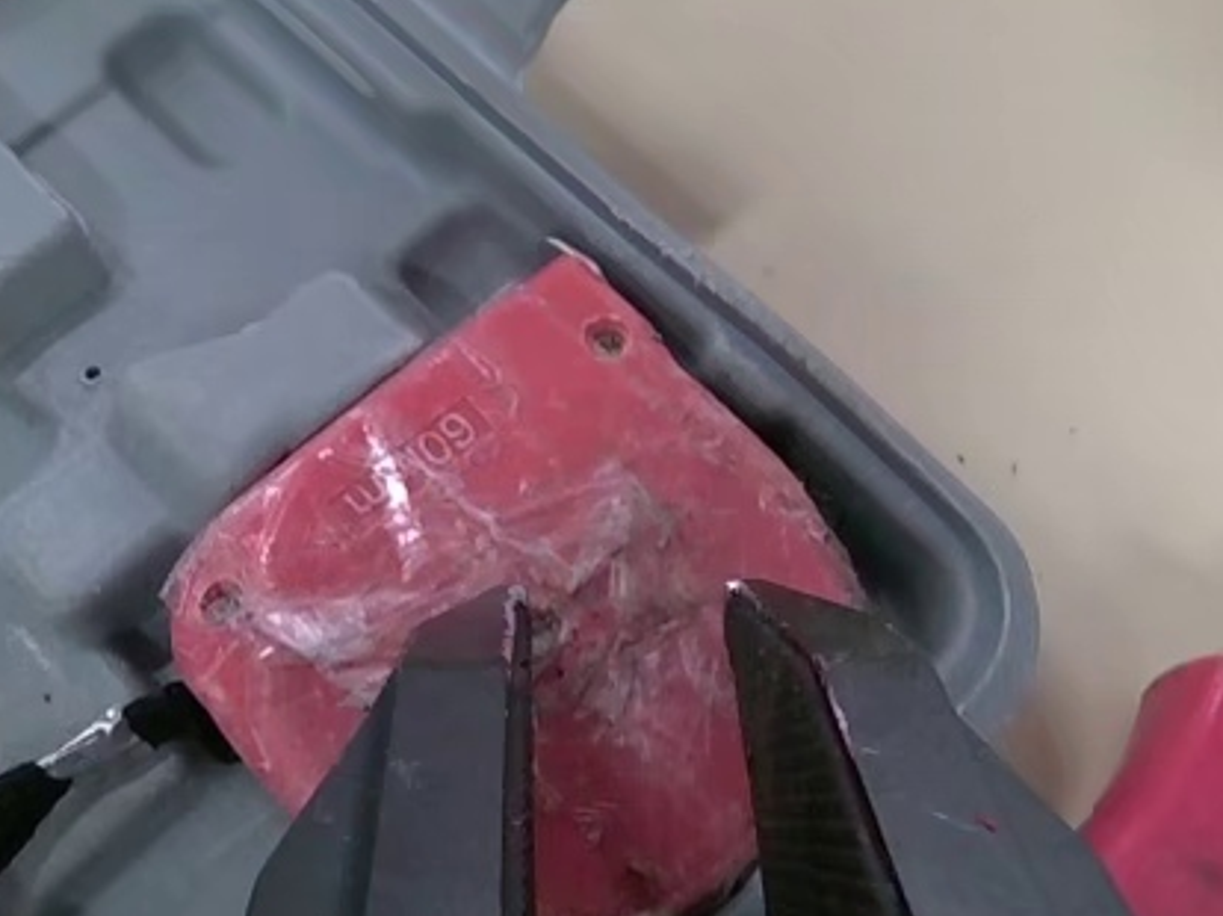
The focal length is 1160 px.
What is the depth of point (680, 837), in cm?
9.9
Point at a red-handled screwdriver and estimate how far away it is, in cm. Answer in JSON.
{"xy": [1221, 799], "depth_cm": 9.7}
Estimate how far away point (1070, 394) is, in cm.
12.1
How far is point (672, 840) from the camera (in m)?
0.099
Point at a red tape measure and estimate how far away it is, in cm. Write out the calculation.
Position in the image: (441, 515)
Edge pixels: (340, 414), (743, 874)
Size in pixels = √((743 − 340)² + (874 − 414)²) = 612 px
Actual size ≈ 5.5 cm
Distance from the camera = focal length × actual size ÷ size in pixels = 1160 × 5.5 ÷ 612 = 10.4 cm
